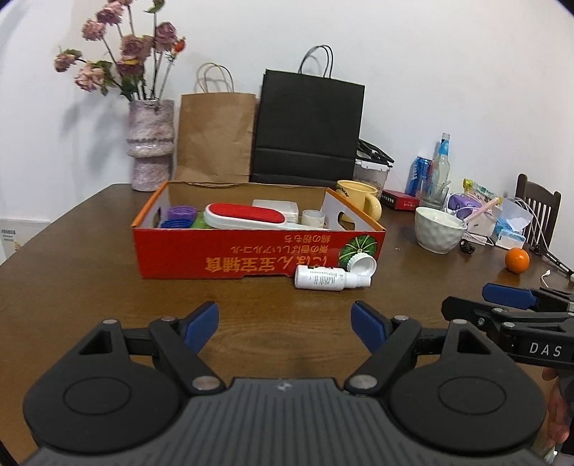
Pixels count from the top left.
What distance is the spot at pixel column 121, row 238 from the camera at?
38.4 centimetres.
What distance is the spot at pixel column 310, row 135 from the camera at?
61.1 centimetres.
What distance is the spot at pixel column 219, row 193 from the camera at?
49.8 centimetres.
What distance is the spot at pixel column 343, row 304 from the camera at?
30.9 centimetres.
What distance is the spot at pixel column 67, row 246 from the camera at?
33.2 centimetres.
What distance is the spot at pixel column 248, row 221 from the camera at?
39.8 centimetres.
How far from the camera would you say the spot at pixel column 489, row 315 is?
12.7 centimetres.
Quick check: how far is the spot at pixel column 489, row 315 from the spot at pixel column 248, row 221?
33.6 centimetres.
